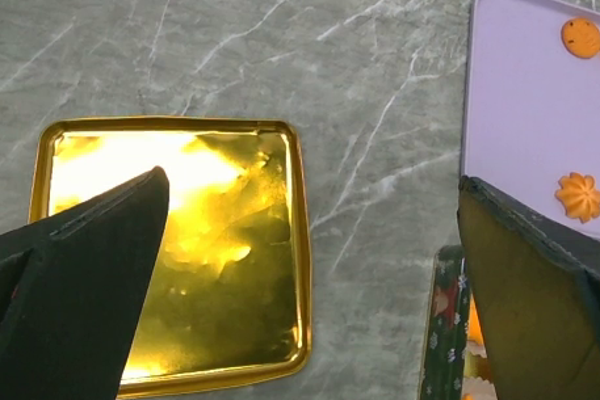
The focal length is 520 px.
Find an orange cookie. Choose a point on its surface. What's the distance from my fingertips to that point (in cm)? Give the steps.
Where the fingertips would meet: pixel (311, 185), depth ≈ 14.9 cm
Orange cookie: pixel (579, 34), depth ≈ 49.0 cm
Forward = object depth - fingertip depth = 49.0 - 14.9 = 34.1 cm
Right of the fingertips ≈ 24.4 cm
Down from the fingertips ≈ -10.3 cm
Distance = √(forward² + right² + down²) = √(34.1² + 24.4² + (-10.3)²) = 43.2 cm
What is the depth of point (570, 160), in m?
0.451
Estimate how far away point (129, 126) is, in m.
0.358
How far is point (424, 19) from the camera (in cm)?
45.7
